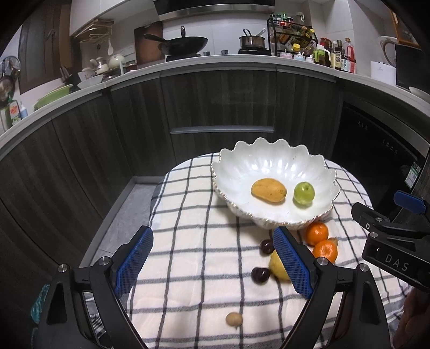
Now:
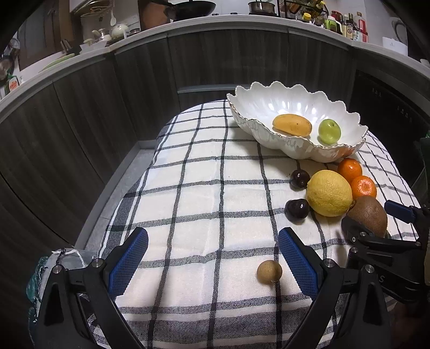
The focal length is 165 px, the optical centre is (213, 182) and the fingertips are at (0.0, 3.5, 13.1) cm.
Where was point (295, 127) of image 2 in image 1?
[270, 196]
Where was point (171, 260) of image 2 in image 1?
[167, 308]
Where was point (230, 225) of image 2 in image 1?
[209, 285]
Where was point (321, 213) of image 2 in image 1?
[281, 277]
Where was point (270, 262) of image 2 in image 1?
[235, 313]
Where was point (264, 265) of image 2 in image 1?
[231, 314]
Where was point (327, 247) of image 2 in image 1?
[283, 301]
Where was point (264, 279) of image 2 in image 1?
[231, 323]
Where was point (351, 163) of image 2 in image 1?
[318, 228]
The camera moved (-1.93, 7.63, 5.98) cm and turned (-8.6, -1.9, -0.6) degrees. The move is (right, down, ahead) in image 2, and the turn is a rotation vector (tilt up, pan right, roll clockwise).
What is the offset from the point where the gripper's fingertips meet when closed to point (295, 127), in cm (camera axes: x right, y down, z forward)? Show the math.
Match in image 1: (270, 196)
Lens distortion: too large to triangulate
Depth by eye ≈ 25.9 cm
Right of the camera ≈ 14.9 cm
Down from the camera ≈ -9.9 cm
Offset = (right, down, depth) - fingertips = (14.9, -9.9, 25.9) - (0.0, 3.5, 13.1) = (14.9, -13.4, 12.8) cm
Between the fingers? no
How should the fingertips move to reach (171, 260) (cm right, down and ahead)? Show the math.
Match in image 1: (167, 308)
Lens distortion: too large to triangulate
Depth by eye ≈ 15.4 cm
Right of the camera ≈ -4.3 cm
Down from the camera ≈ 8.1 cm
Offset = (right, down, depth) - fingertips = (-4.3, 8.1, 15.4) - (0.0, 3.5, 13.1) = (-4.3, 4.6, 2.3) cm
Between the fingers? no
